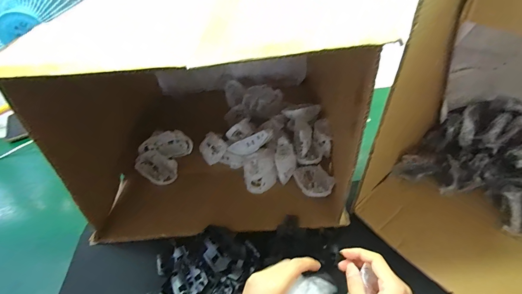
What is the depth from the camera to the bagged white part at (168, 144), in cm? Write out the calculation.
Edges: (138, 146), (193, 146)
True size across the line of sight ≈ 13.4 cm
Size in pixels = 193 − 138 = 55 px
Focal length ≈ 280 px
Distance = focal length × true size ÷ size in pixels = 280 × 13.4 ÷ 55 = 68.2 cm
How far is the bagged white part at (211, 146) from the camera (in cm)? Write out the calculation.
Edges: (220, 135), (204, 159)
True size across the line of sight ≈ 6.8 cm
Size in pixels = √((220 − 204)² + (159 − 135)²) = 29 px
Distance = focal length × true size ÷ size in pixels = 280 × 6.8 ÷ 29 = 65.7 cm
